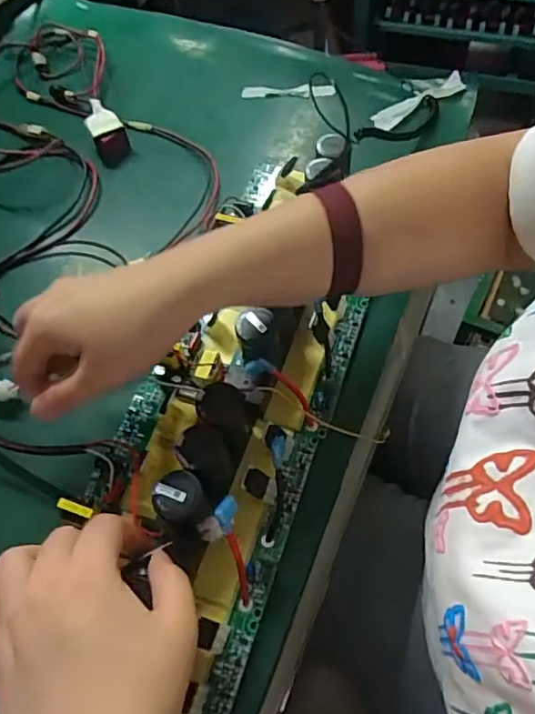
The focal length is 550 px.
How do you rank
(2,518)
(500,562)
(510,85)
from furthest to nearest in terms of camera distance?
1. (510,85)
2. (2,518)
3. (500,562)

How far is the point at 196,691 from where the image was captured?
0.32m

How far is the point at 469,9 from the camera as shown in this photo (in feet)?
4.07

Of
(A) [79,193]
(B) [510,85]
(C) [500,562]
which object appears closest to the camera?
(C) [500,562]

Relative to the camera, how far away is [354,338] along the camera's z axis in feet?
1.38

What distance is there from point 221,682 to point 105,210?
15.30 inches

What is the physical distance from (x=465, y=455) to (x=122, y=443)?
23.3cm

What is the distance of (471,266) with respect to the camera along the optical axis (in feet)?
1.18

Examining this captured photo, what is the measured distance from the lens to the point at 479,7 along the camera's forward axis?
1233 mm

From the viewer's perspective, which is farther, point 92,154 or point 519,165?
point 92,154

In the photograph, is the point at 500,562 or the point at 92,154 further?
the point at 92,154

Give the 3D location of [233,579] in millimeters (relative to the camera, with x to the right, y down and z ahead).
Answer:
(-20, 138, 346)

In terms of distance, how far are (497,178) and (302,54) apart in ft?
1.06

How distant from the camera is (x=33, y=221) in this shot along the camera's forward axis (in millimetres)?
513

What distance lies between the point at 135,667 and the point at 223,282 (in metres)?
0.19

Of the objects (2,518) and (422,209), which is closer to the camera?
(422,209)

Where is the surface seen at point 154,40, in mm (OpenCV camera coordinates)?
(-119, -338, 589)

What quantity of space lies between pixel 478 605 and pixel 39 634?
19.2 cm

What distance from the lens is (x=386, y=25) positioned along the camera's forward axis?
1.29 meters

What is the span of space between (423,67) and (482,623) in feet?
4.54

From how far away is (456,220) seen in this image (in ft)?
1.11

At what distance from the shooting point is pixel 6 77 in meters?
0.58

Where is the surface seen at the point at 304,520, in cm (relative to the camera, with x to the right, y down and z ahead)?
(2.6, 10.8, 36.7)
